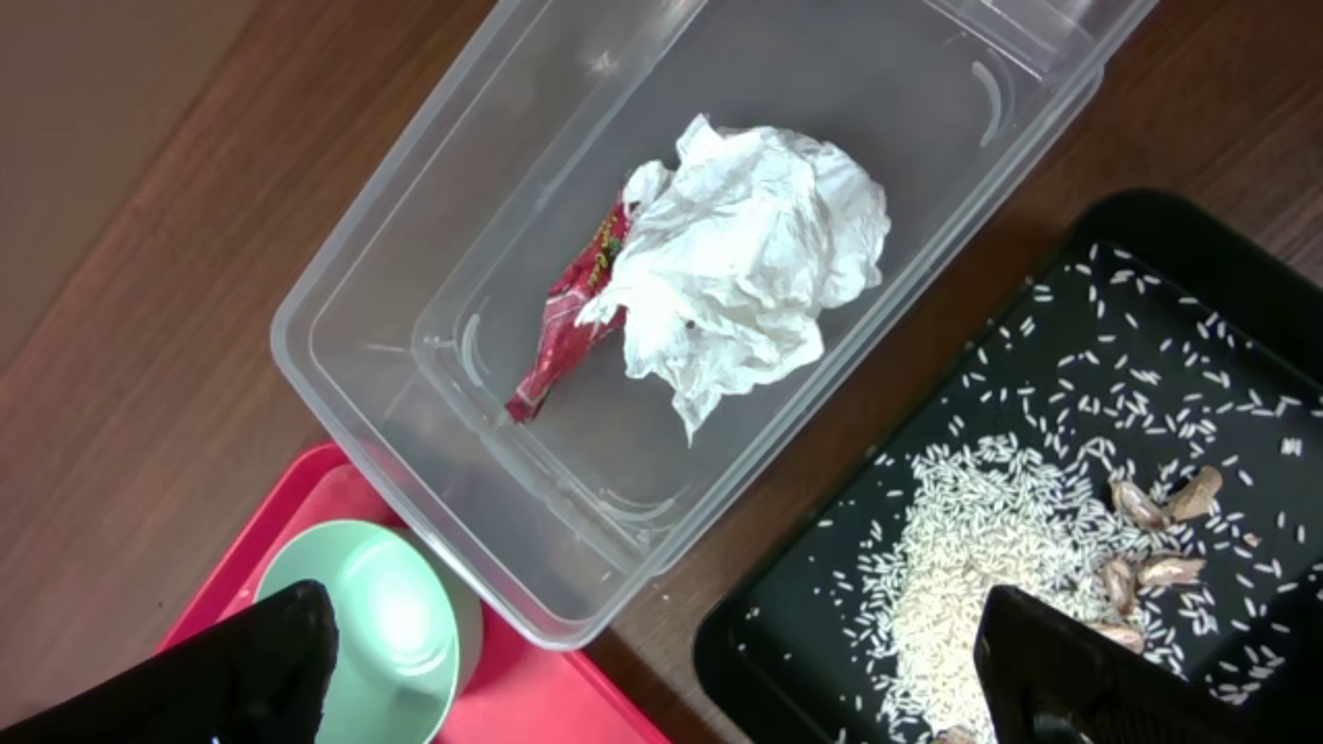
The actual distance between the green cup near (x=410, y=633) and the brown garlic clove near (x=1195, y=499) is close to 37 centimetres.
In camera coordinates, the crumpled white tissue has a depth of 30 centimetres.
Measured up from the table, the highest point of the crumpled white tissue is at 4 centimetres.
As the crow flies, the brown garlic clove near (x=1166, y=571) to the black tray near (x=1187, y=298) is 11 centimetres.
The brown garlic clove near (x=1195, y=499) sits 27 centimetres from the camera.
